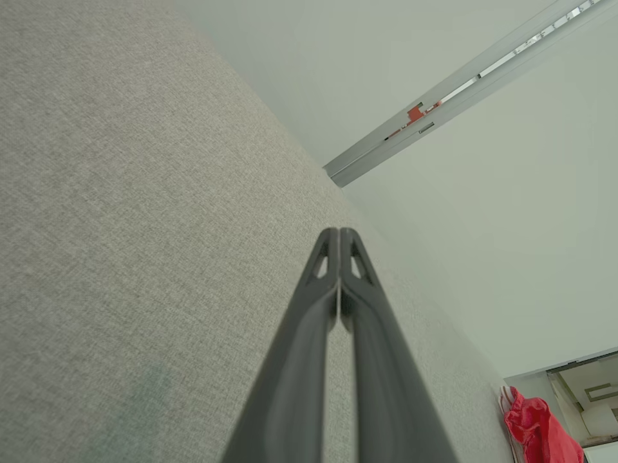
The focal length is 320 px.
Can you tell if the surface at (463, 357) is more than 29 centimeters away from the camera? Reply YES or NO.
YES.
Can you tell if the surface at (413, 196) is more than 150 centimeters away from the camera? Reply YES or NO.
NO.
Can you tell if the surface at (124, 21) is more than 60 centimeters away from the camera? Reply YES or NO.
NO.
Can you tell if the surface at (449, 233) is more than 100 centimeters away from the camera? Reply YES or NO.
NO.
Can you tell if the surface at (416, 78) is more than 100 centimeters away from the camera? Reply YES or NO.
NO.
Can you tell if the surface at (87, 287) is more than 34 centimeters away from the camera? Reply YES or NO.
NO.
